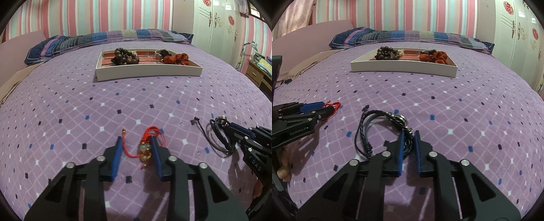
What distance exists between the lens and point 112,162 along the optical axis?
0.073 meters

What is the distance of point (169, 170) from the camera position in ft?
0.219

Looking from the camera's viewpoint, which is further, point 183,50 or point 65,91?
point 183,50

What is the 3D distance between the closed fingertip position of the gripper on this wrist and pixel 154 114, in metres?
0.051

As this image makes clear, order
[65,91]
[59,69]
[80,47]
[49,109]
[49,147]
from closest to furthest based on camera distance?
1. [49,147]
2. [49,109]
3. [65,91]
4. [59,69]
5. [80,47]

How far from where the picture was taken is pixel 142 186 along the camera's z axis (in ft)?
0.286

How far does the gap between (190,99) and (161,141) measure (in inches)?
4.69

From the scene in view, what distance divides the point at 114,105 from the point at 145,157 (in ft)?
0.338

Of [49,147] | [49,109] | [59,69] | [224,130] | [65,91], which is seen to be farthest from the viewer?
[59,69]

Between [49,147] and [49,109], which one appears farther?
[49,109]

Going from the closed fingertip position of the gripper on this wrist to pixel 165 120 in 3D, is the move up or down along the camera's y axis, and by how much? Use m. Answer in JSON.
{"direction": "up", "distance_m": 0.021}

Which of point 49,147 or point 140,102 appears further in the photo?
point 140,102

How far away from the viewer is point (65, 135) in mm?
126

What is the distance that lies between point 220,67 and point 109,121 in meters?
0.686

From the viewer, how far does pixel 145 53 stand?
43.3 centimetres

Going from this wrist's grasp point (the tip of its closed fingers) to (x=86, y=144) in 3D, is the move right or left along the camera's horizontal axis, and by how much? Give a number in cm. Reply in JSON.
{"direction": "left", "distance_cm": 6.4}

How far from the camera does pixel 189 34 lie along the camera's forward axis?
1029 millimetres

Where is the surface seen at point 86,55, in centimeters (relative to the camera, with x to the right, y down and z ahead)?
(-30.1, -34.3, 51.7)

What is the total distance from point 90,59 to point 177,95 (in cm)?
44.1

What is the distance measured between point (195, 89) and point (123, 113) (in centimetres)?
18.3

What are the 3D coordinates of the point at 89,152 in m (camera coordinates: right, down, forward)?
(-0.057, 0.050, 0.112)

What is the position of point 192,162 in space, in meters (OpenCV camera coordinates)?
(0.068, 0.061, 0.102)

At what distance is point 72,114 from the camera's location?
15.6 cm

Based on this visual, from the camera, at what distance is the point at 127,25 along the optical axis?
1265 millimetres

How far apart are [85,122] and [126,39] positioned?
109.7 cm

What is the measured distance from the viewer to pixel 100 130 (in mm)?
137

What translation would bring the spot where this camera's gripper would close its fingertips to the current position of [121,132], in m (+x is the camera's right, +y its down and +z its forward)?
(-0.020, -0.007, 0.005)
